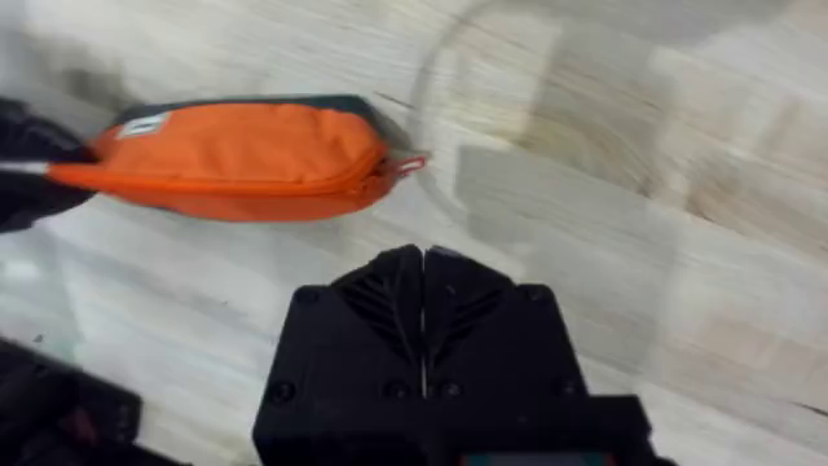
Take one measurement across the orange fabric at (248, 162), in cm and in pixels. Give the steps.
True size ~ 17.9 cm
Opposite edges: (100, 162), (381, 162)
Size in pixels = 381 - 100 = 281 px
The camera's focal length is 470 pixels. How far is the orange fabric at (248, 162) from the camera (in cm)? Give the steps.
Depth = focal length * true size / size in pixels = 470 * 17.9 / 281 = 29.9 cm
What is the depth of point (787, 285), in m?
0.33
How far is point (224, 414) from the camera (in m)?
0.48
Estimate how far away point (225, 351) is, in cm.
44.9
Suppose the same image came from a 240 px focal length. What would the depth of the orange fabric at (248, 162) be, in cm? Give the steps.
Depth = focal length * true size / size in pixels = 240 * 17.9 / 281 = 15.3 cm
